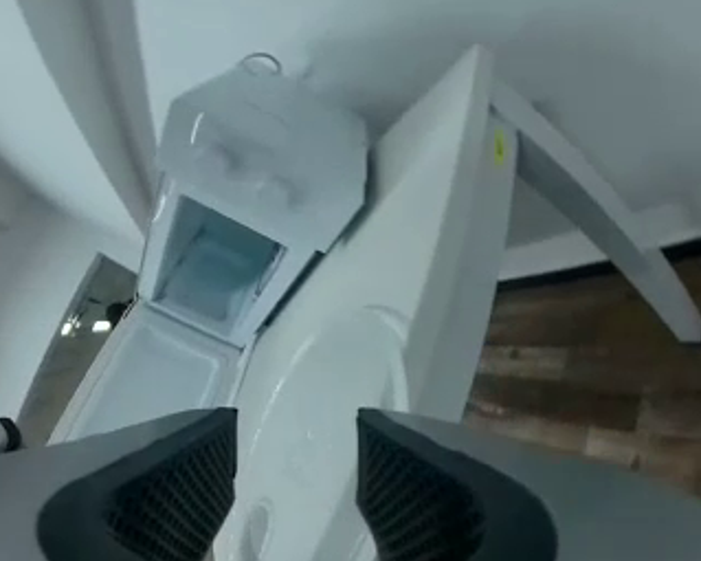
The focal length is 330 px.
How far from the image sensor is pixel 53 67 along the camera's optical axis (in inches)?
18.90

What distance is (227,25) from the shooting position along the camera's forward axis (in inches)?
18.72

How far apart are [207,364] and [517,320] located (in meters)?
1.010

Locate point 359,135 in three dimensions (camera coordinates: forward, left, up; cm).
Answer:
(48.2, -1.8, 22.1)

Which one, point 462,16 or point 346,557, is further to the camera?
point 462,16

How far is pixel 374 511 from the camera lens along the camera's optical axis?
92 mm

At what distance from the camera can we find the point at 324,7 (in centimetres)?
41.0

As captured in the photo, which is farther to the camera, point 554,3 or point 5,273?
point 5,273

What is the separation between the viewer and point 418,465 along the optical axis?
0.075 meters

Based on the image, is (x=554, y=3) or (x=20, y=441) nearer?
(x=20, y=441)

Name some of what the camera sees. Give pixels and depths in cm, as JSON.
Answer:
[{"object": "plate", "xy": [299, 394], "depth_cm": 32.5}]

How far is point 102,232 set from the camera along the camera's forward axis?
265.2 cm

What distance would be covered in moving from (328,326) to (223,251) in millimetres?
528

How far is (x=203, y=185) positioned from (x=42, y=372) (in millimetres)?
3629

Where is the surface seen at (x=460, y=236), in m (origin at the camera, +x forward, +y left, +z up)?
(0.236, -0.079, 0.031)

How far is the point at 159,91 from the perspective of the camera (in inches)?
27.81

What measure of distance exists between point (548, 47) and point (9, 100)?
143.2 centimetres

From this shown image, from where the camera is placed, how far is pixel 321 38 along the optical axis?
0.466 m
